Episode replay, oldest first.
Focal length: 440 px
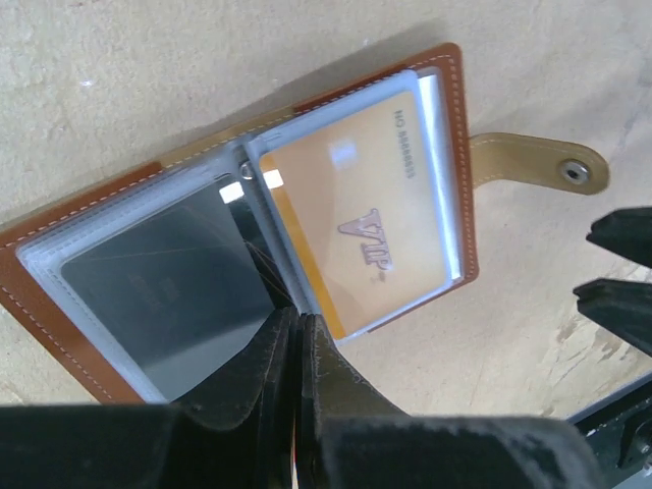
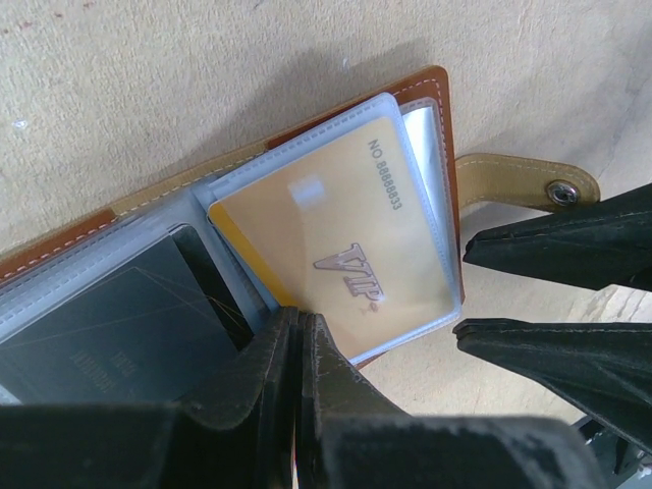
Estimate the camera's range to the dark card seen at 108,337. roughly 10.6 cm
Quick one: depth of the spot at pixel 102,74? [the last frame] roughly 10.0 cm
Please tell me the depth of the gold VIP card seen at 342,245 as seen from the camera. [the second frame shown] roughly 13.2 cm
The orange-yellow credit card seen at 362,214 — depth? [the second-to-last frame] roughly 15.1 cm
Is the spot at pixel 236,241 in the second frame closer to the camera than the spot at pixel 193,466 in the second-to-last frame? no
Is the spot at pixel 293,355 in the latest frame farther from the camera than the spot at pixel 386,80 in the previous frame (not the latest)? no
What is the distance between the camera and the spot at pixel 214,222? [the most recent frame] roughly 11.5 cm
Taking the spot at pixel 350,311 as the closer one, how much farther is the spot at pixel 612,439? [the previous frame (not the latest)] roughly 21.5 cm
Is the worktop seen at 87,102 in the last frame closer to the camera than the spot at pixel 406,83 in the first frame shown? yes
